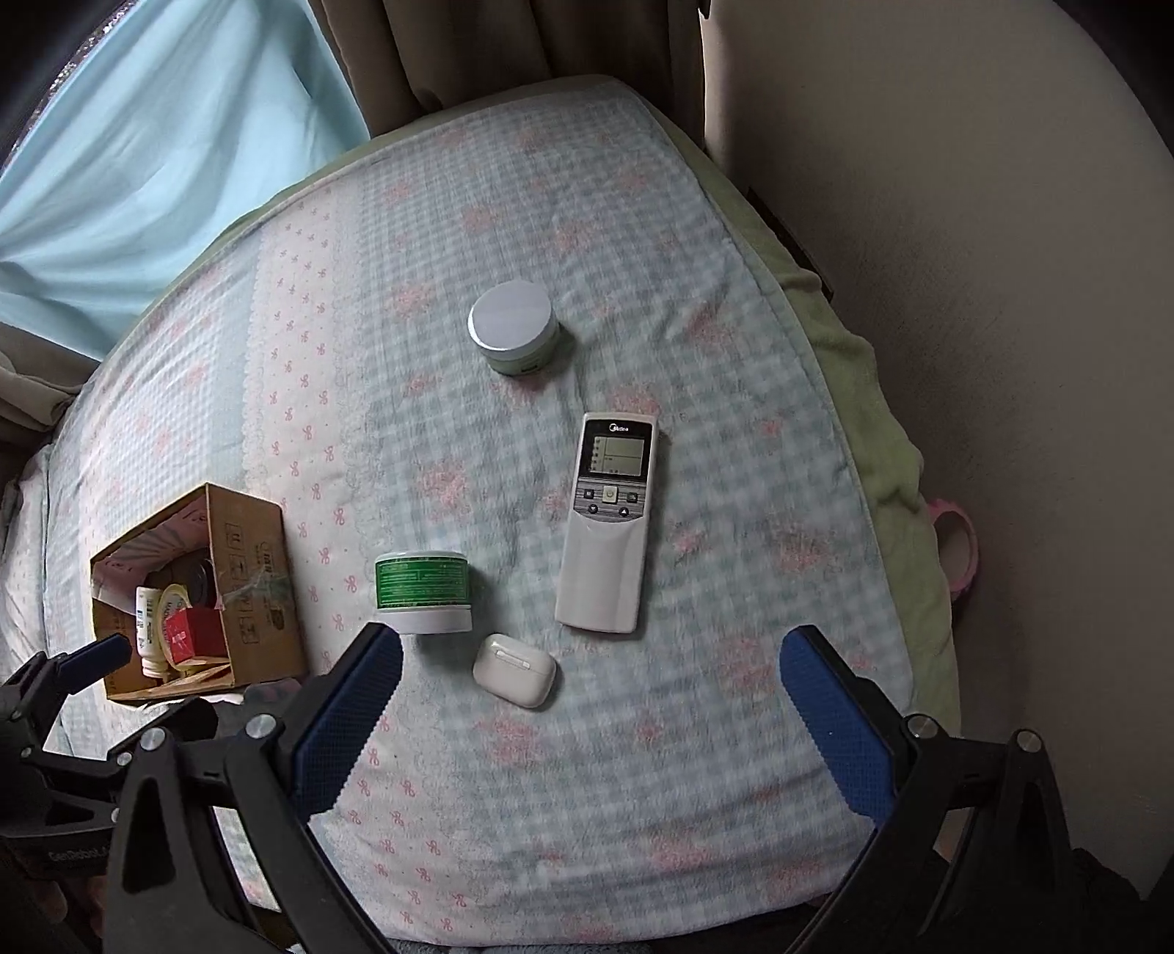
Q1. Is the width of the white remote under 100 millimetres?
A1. yep

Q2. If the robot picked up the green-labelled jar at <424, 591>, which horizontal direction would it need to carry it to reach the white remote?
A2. right

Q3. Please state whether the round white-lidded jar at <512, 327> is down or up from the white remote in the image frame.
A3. up

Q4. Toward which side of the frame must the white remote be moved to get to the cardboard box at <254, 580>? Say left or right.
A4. left

